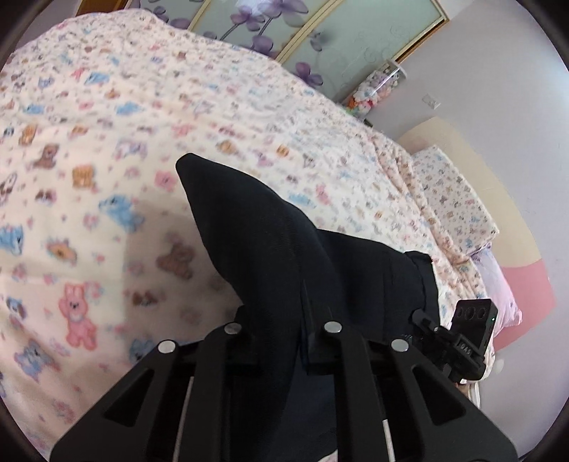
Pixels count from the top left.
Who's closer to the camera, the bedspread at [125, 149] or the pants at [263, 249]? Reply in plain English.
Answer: The pants is nearer.
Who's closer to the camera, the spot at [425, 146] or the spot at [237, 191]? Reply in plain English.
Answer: The spot at [237, 191] is nearer.
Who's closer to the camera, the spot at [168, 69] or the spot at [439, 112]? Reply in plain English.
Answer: The spot at [168, 69] is nearer.
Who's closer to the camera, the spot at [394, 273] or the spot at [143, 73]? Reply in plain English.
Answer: The spot at [394, 273] is nearer.
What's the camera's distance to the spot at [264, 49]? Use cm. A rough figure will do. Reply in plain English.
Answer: Its depth is about 138 cm.
